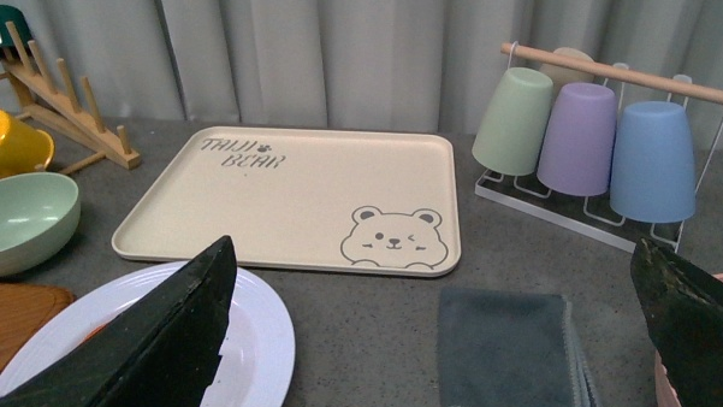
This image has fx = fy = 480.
Operator: Please tell me how far I should go up or down in the gripper's own frame to center on the plate at (247,393). Answer in a sentence.
Robot: Move 278 mm down.
Operator: Is the grey cloth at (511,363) still farther away than 99 mm along the line the tool tip is pointing? (Y/N)
Robot: Y.
Operator: How far must the arm move sideways so the gripper is aligned with the plate at (247,393)? Tell me briefly.
Robot: Around 114 mm left.
Operator: what in-plane offset gets the end effector aligned with the grey cloth in the wrist cam view
Answer in a sentence.
Robot: Shift 96 mm right and 286 mm down.
